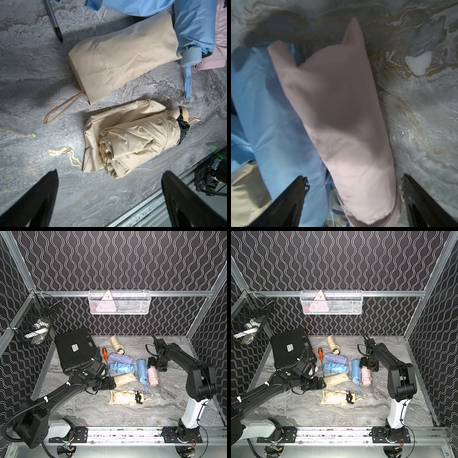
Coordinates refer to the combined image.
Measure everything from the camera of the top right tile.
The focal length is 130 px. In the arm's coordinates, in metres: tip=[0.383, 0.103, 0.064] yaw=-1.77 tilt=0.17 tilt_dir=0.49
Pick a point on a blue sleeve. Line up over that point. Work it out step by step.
Blue sleeve: at (272, 117)
Where the gripper would land: (356, 180)
Error right in the picture ≈ -0.062 m
Error up in the picture ≈ 0.045 m
Picture right, in the arm's axes = (cos(yaw), sin(yaw)) = (cos(-1.77), sin(-1.77)) = (-0.198, -0.980)
Picture up, in the arm's axes = (-sin(yaw), cos(yaw)) = (0.980, -0.198)
Move = error right × picture right + error up × picture up = -0.062 × (-0.198, -0.980) + 0.045 × (0.980, -0.198) = (0.056, 0.052) m
New position = tip + move = (0.383, 0.103) + (0.056, 0.052) = (0.439, 0.155) m
Distance to move = √(0.056² + 0.052²) = 0.076 m
Lined up before the move (within 0.02 m)? 0.076 ≥ 0.02, so no
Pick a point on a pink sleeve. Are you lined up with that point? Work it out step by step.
Pink sleeve: at (341, 117)
Where the gripper would land: (356, 180)
Error right in the picture ≈ -0.010 m
Error up in the picture ≈ 0.049 m
Picture right, in the arm's axes = (cos(yaw), sin(yaw)) = (cos(-1.77), sin(-1.77)) = (-0.198, -0.980)
Picture up, in the arm's axes = (-sin(yaw), cos(yaw)) = (0.980, -0.198)
Move = error right × picture right + error up × picture up = -0.010 × (-0.198, -0.980) + 0.049 × (0.980, -0.198) = (0.050, 0.000) m
New position = tip + move = (0.383, 0.103) + (0.050, 0.000) = (0.433, 0.103) m
Distance to move = √(0.050² + 0.000²) = 0.050 m
Lined up (within 0.02 m)? 0.050 ≥ 0.02, so no
